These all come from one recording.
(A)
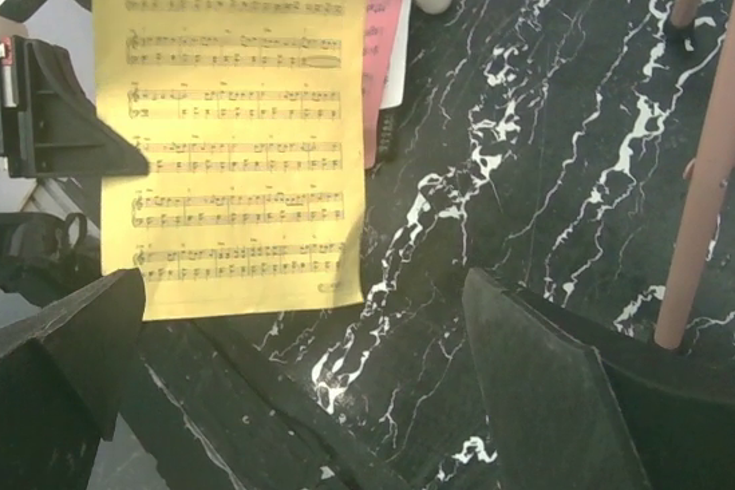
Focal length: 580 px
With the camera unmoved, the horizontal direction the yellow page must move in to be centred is right.
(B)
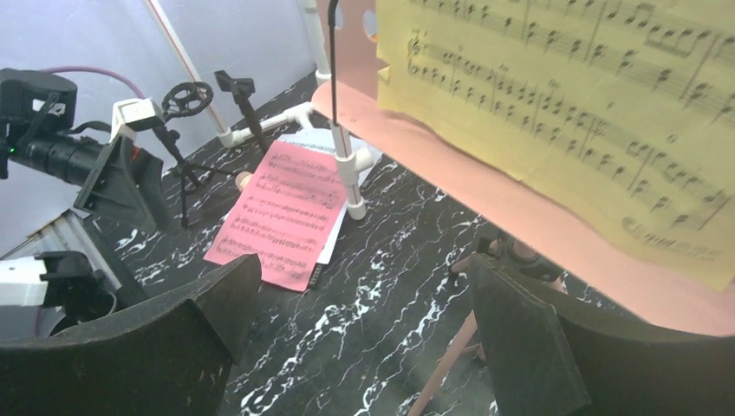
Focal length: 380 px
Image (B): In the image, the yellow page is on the right.
